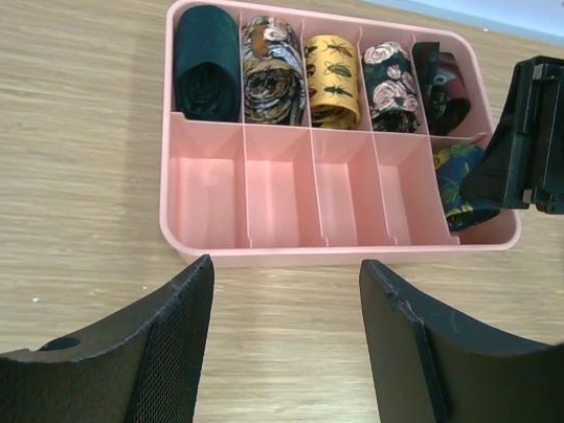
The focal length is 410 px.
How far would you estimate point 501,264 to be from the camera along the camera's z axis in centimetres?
42.9

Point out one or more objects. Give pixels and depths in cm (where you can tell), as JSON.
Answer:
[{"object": "pink plastic compartment tray", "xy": [340, 252], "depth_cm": 31.7}, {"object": "brown floral roll", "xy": [272, 69], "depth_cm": 36.3}, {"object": "dark green roll", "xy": [206, 64]}, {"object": "rose-print roll", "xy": [392, 85], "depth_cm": 37.5}, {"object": "light wooden table", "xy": [68, 174], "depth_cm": 37.5}, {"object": "yellow insect-print roll", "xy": [332, 80], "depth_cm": 37.7}]

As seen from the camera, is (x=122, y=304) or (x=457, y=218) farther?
(x=457, y=218)

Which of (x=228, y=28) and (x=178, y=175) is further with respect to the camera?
(x=178, y=175)

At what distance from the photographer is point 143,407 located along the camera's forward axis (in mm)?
79

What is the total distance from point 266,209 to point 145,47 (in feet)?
0.714

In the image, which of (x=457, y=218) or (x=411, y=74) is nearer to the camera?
(x=457, y=218)

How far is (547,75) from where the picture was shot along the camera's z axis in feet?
0.820

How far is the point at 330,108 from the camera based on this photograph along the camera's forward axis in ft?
1.288

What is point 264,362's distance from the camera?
34.8cm

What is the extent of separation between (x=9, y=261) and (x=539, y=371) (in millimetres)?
388

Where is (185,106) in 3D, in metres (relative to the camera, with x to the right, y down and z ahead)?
(-0.085, -0.093, 0.370)

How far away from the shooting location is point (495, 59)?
1.781 ft

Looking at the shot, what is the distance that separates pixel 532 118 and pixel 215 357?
297mm

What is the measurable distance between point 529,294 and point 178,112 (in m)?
0.400

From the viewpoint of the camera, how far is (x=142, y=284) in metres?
0.353

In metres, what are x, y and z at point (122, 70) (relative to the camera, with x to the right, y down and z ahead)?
(-0.161, -0.143, 0.424)

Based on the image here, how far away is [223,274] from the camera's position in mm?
369
